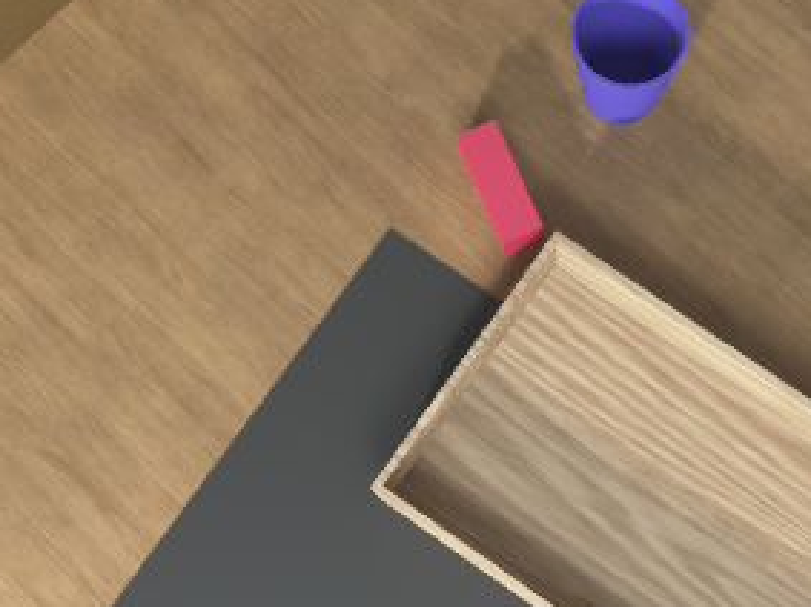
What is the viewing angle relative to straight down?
~16 deg
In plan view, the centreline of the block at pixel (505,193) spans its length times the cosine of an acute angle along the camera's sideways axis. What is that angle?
~68 deg
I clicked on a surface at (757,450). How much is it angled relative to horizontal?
~0 deg
